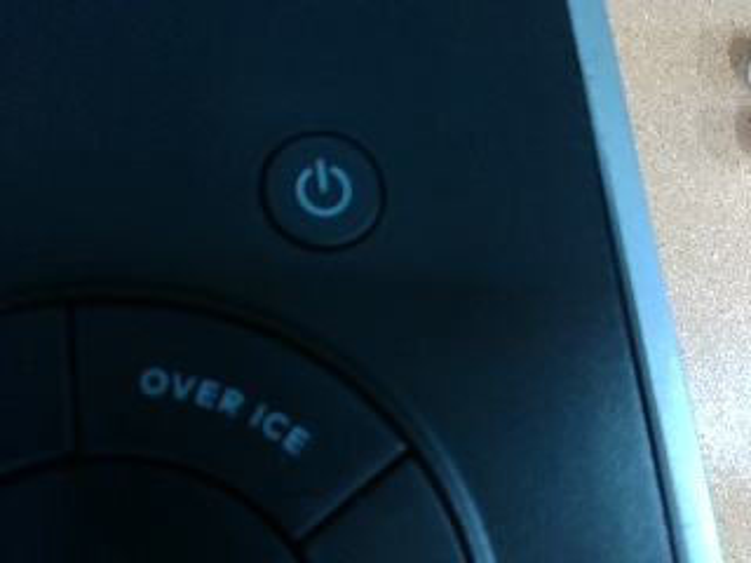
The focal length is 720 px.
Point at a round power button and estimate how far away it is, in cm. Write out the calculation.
Location: (322, 181)
Opposite edges: (264, 192), (381, 192)
Span in the image = 381 − 264 = 117 px
Real span ≈ 1.2 cm
Distance = focal length × real span ÷ span in the image = 720 × 1.2 ÷ 117 = 7.4 cm
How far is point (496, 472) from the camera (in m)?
0.07
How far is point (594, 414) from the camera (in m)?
0.07
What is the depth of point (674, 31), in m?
0.46
